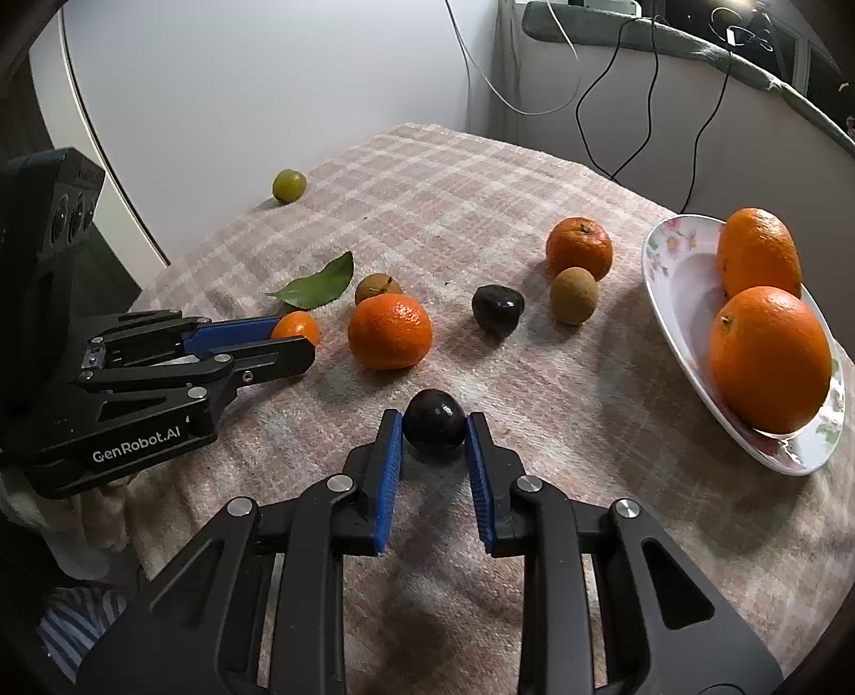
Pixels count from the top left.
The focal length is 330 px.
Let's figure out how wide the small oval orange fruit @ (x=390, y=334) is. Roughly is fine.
37 mm
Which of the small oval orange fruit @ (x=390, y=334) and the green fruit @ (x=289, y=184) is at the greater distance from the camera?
the green fruit
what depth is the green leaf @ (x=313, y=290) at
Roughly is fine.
190 mm
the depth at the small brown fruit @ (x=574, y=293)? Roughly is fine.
147 mm
